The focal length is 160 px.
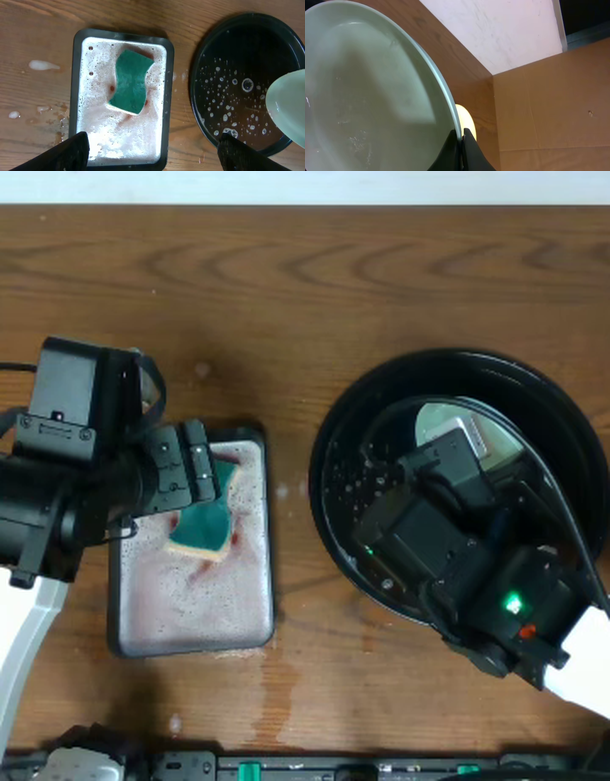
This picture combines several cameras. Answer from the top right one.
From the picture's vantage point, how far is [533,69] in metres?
0.784

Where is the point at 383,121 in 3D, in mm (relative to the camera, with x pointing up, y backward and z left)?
(-29, -121, 57)

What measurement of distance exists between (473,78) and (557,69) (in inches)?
15.30

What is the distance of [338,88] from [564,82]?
78.4 cm

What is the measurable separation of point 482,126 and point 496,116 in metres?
0.169

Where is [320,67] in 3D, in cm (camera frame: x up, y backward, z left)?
(1.4, -12.3, 10.9)

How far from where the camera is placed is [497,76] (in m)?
0.906

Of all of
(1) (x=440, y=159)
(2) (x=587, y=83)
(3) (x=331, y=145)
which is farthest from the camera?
(2) (x=587, y=83)

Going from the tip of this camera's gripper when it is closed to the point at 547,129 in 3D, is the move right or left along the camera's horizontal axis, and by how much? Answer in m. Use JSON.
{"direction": "right", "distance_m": 0.376}

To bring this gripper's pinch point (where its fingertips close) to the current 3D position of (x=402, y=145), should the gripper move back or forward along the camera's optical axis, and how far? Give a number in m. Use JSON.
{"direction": "forward", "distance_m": 0.025}

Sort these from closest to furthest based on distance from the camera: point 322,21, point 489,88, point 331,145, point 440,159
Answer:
1. point 440,159
2. point 322,21
3. point 331,145
4. point 489,88

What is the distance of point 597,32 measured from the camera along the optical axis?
661 mm

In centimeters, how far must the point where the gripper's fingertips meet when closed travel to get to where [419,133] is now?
3.1

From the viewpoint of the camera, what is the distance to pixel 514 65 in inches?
33.71

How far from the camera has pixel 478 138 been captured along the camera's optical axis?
0.599 meters

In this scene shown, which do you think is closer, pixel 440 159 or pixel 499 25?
pixel 440 159

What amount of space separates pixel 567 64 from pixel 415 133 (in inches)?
31.33

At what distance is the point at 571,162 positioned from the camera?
1.772 feet

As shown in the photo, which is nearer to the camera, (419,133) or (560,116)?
(419,133)

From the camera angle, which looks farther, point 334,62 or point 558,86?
point 558,86

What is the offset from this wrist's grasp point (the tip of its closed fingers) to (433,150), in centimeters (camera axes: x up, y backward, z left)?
(-1.3, -1.6, 1.6)

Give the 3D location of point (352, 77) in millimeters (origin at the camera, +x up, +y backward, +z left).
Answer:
(5, -121, 82)

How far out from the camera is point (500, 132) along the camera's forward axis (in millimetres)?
747

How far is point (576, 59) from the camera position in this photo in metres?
0.680

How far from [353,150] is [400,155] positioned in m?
0.047

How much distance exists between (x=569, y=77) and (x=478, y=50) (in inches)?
16.46

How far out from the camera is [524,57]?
31.38 inches
